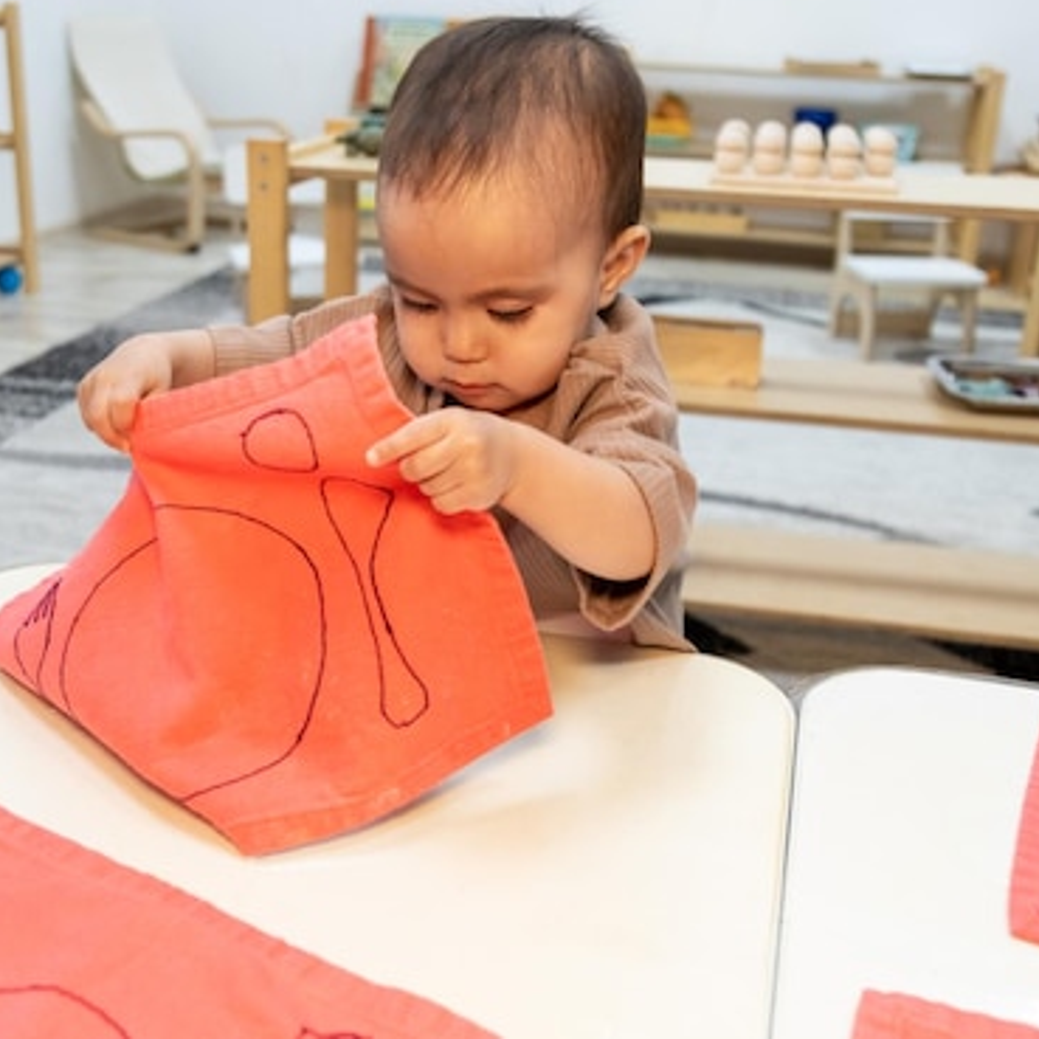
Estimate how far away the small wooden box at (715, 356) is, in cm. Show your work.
Opposite edges: (658, 347), (763, 355)
Physical size ≈ 17.0 cm
Apparent size = √((763 - 658)² + (355 - 347)²) = 105 px
Focal length ≈ 1270 px
Depth = focal length · physical size / apparent size = 1270 · 17.0 / 105 = 205.6 cm
